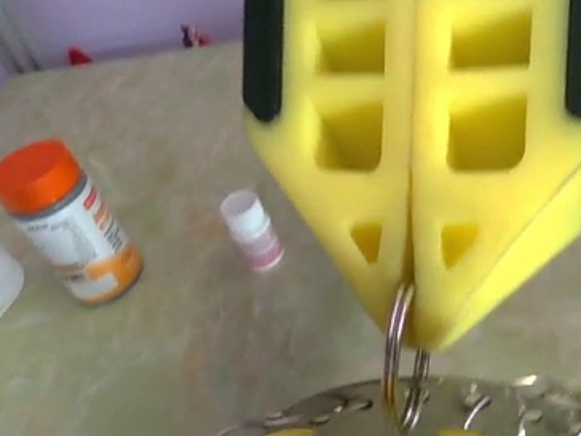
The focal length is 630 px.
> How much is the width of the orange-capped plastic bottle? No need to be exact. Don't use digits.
five centimetres
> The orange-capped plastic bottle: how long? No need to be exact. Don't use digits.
twelve centimetres
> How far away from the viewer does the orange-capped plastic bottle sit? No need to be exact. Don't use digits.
thirty-nine centimetres
